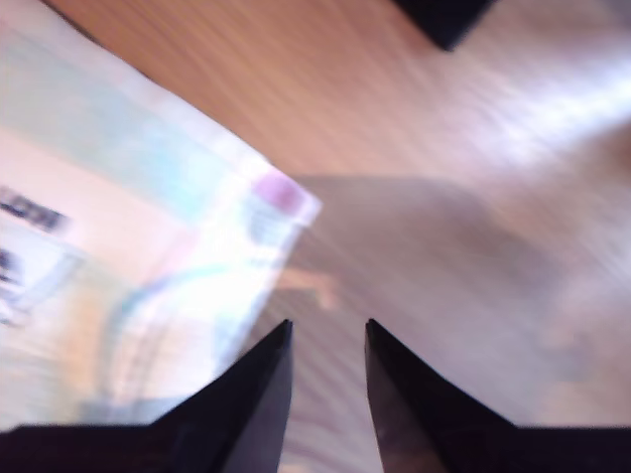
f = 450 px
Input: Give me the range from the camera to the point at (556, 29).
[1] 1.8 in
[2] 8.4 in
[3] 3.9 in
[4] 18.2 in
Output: [2] 8.4 in
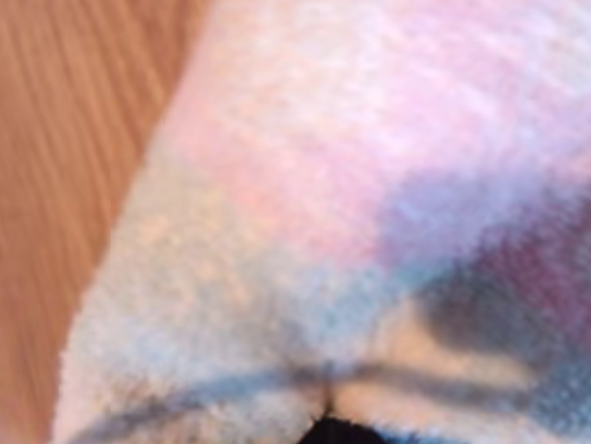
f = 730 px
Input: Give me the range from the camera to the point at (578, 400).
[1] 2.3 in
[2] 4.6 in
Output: [2] 4.6 in
